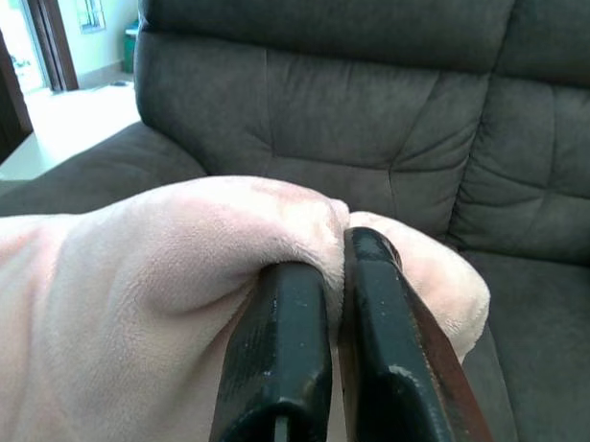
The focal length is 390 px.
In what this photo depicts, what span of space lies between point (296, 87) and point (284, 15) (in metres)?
0.121

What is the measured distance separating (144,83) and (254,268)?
0.786 meters

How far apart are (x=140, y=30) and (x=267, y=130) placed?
13.38 inches

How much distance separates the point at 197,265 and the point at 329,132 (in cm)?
66.3

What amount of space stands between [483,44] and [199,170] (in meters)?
0.558

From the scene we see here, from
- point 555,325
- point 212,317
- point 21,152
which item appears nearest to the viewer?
point 212,317

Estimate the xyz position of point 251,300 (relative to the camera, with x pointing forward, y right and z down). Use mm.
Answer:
(71, -8, 15)

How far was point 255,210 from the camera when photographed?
0.079 meters

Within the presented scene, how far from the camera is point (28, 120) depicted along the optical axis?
119.1cm

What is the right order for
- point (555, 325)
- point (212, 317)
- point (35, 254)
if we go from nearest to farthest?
point (212, 317)
point (35, 254)
point (555, 325)

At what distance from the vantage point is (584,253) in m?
0.732

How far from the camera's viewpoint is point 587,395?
1.615 ft

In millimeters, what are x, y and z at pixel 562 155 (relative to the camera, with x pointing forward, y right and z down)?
(691, 480, -117)

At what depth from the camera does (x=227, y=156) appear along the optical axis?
28.82 inches

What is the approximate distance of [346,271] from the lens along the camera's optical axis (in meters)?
0.077

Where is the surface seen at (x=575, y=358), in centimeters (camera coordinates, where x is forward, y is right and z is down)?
(53.3, 38.3, 18.7)

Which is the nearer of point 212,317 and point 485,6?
point 212,317

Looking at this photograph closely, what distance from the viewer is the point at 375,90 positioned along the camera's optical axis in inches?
27.46

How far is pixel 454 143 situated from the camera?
2.358 feet

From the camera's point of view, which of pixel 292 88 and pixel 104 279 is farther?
pixel 292 88

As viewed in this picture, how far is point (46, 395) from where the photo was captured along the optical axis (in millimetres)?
94

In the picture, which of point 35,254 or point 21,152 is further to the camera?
point 21,152

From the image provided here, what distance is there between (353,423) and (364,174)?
27.07 inches
